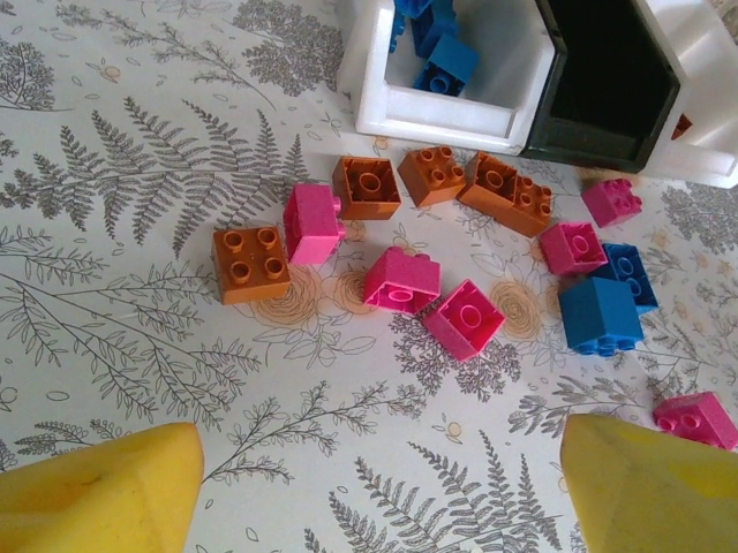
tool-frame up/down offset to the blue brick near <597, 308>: Down: 6.4 cm.
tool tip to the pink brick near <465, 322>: 15.9 cm.
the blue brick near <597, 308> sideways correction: Right: 13.5 cm.
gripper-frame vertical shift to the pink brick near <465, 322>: Down: 5.7 cm.
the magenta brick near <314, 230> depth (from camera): 22.1 cm.
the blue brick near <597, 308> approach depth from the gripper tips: 16.8 cm.
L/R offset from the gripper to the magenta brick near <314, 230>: Left: 3.1 cm.
